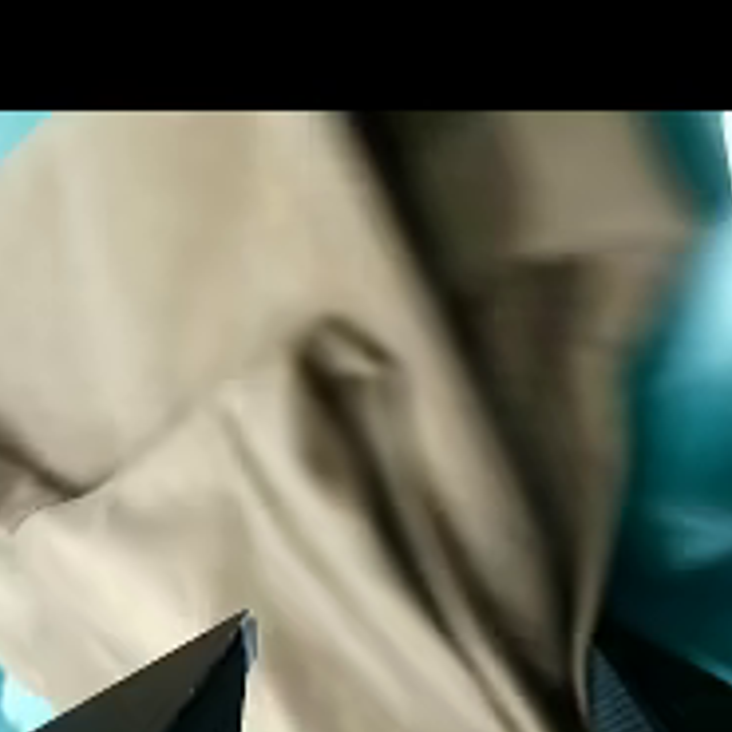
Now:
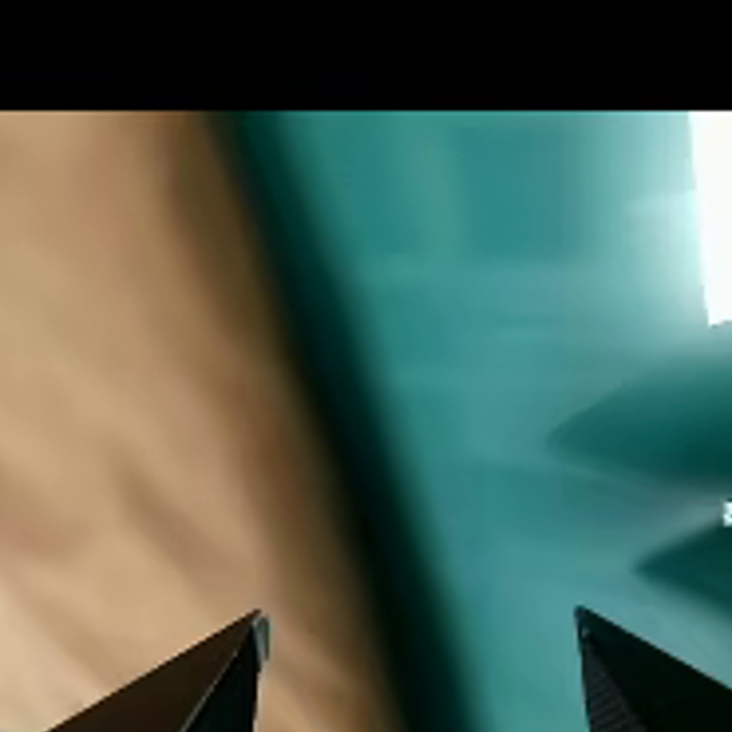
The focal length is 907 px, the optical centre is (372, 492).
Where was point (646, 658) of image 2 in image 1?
on the gripper
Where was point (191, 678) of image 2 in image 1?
on the gripper
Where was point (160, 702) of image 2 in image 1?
on the gripper
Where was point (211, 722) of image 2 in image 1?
on the gripper
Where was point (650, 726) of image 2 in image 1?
on the gripper
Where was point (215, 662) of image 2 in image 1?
on the gripper
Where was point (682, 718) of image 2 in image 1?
on the gripper
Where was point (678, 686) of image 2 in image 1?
on the gripper
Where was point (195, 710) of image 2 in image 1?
on the gripper
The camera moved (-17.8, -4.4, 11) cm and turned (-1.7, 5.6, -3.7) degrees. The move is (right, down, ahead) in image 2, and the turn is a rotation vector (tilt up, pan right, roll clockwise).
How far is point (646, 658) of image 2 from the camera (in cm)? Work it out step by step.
Match in image 1: it moves with the camera, so can't triangulate
Estimated depth ≈ 14.6 cm
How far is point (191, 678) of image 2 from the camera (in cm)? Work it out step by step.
Match in image 1: it moves with the camera, so can't triangulate
Estimated depth ≈ 13.2 cm
